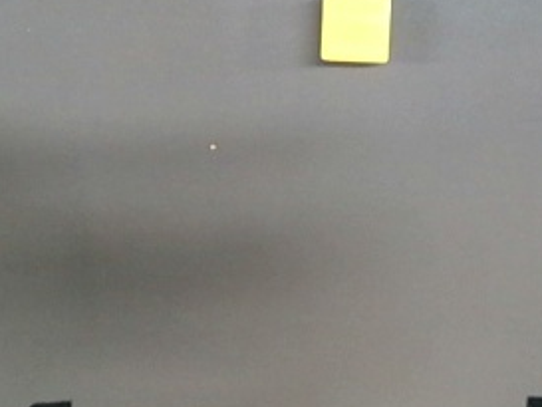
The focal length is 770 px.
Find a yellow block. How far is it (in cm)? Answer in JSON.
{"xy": [354, 20], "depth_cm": 55.9}
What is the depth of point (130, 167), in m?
0.62
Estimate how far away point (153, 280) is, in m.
0.64
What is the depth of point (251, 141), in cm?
61.9
